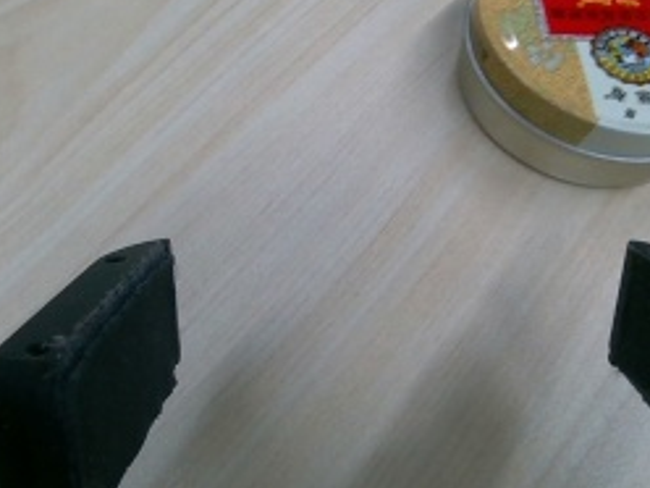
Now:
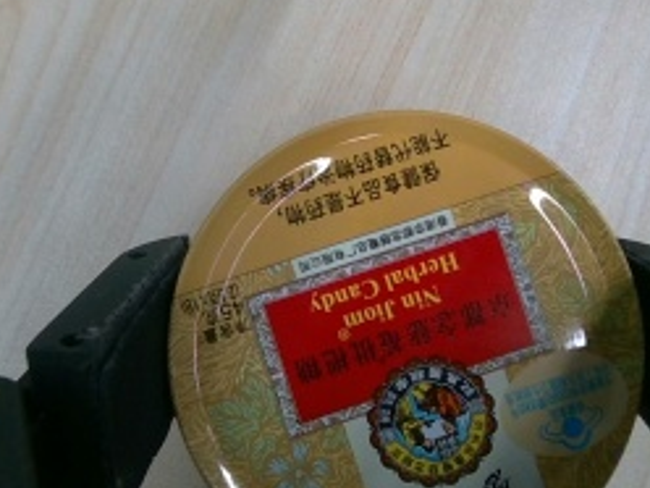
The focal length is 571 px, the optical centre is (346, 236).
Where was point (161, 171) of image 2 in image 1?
out of view
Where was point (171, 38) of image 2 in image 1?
out of view
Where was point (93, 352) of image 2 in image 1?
on the gripper
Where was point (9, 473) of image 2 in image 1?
on the gripper
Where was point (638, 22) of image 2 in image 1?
out of view
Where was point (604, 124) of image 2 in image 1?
out of view
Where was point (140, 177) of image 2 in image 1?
out of view
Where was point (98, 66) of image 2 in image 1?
out of view
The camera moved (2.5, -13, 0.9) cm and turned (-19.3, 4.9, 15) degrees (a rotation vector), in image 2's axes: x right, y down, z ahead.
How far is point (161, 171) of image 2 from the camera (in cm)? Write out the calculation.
In image 1: out of view, so can't triangulate
Depth ~ 13.0 cm
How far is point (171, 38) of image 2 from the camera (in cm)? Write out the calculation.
In image 1: out of view, so can't triangulate
Depth ~ 13.3 cm
